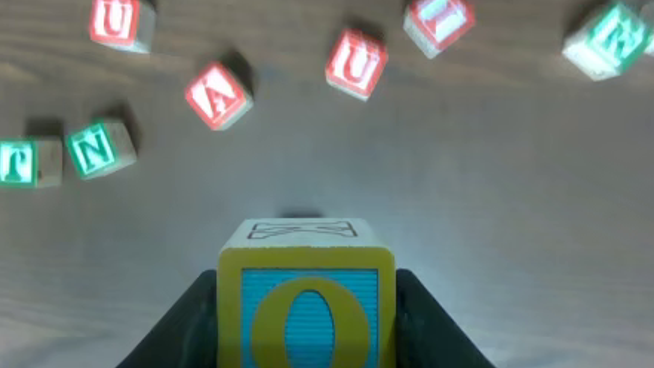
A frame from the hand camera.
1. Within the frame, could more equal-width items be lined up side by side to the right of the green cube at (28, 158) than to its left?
yes
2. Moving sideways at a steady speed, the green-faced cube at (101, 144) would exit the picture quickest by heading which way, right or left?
left
